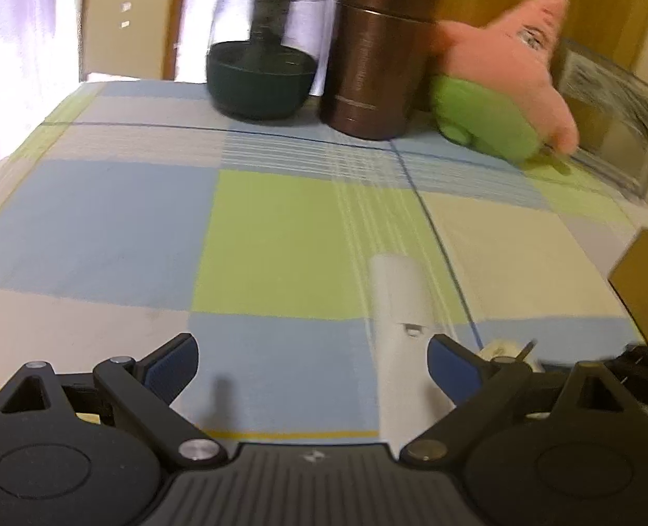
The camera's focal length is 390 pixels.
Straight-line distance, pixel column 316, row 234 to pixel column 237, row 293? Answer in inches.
3.1
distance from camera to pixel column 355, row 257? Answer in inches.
10.5
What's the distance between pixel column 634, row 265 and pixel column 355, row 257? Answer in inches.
10.3
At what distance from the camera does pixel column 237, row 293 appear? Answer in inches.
8.8
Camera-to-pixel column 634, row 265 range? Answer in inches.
10.6
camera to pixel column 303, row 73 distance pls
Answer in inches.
14.5
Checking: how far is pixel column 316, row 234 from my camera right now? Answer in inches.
10.9
